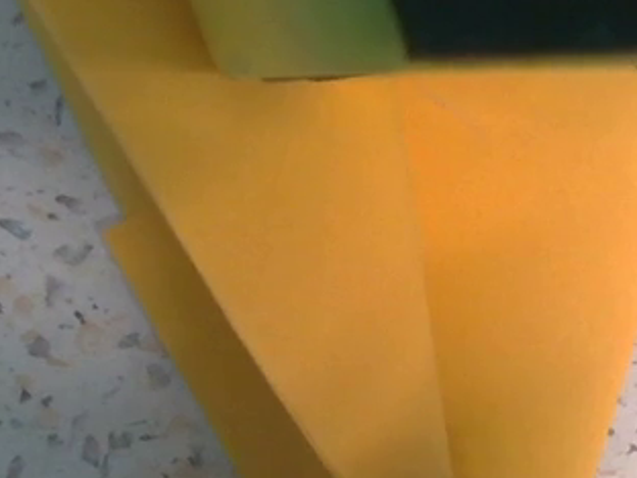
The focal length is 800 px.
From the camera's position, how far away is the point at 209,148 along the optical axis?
0.073 metres

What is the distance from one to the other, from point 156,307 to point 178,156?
3.4cm

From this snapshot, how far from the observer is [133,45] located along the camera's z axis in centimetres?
7.1

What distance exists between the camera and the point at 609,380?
10.2 cm

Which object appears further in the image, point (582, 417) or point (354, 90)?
point (582, 417)

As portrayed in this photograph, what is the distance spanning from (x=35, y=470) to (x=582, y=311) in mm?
72

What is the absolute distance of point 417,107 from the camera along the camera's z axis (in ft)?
0.342

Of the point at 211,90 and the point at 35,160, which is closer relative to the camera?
the point at 211,90

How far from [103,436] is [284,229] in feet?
0.140

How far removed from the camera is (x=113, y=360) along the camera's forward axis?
3.99 inches

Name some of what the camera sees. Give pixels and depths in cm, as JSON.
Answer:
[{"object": "half-folded paper plane", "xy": [462, 287], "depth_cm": 10.2}]

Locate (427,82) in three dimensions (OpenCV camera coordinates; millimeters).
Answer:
(14, -20, 104)

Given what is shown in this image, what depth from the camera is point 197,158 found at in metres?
0.073

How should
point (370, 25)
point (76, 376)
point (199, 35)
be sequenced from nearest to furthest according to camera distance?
point (370, 25)
point (199, 35)
point (76, 376)

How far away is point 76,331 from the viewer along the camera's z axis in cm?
10.2

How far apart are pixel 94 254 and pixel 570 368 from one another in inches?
2.47

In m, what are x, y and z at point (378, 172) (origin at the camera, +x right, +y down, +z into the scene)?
(0.006, -0.007, 0.080)

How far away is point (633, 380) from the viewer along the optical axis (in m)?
0.103
